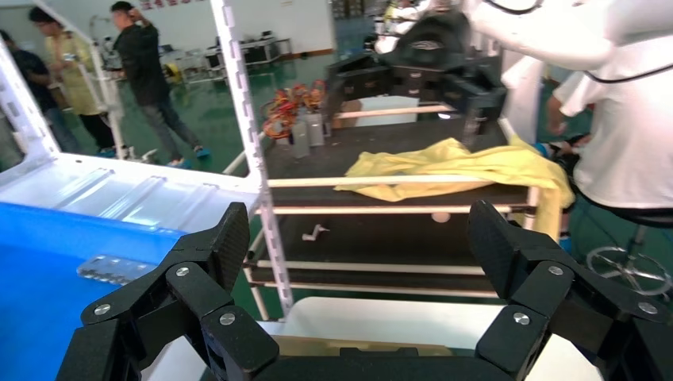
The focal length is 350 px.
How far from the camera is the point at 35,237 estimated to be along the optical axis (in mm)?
505

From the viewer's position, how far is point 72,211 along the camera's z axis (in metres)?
0.586

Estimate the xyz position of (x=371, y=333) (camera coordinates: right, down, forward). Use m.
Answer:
(0.074, 0.305, 0.755)

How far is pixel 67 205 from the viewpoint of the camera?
1.962ft

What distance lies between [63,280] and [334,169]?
117.1cm

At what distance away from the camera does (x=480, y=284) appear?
1.416 m

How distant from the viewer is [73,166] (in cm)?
70.9

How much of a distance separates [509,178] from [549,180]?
4.35 inches

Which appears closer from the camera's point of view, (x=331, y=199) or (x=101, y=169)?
(x=101, y=169)

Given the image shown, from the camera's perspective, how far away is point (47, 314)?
1.397 ft

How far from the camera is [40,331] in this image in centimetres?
40.7

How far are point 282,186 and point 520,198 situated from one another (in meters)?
0.832

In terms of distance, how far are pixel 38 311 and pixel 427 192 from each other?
1053 millimetres

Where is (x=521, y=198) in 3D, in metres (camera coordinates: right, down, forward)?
(0.603, 0.011, 1.124)

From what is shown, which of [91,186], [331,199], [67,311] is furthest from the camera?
[331,199]

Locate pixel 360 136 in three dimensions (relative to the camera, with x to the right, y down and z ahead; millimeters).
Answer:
(124, -308, 1840)

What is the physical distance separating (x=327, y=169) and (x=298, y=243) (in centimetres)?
40.5

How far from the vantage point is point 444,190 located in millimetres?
1196

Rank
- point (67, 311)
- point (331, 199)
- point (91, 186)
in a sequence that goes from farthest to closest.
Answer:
point (331, 199)
point (91, 186)
point (67, 311)

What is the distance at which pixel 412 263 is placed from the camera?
151.9cm

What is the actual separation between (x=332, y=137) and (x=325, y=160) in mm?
270

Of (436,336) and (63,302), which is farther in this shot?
(436,336)

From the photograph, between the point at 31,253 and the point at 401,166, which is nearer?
the point at 31,253
